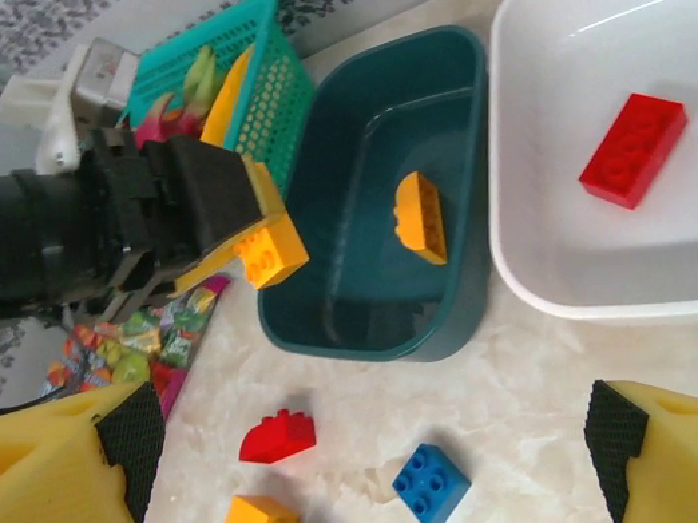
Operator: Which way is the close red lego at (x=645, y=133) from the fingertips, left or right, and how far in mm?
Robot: Right by 158 mm
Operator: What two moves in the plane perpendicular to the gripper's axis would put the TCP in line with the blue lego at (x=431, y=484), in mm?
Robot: Right by 33 mm, down by 198 mm
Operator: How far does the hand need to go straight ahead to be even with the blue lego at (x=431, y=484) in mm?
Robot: 131 mm
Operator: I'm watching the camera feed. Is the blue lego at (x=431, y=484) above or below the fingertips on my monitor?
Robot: Below
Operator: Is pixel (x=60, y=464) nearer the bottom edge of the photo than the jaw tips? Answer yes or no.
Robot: Yes
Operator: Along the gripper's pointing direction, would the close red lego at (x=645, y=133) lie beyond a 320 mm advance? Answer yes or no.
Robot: No
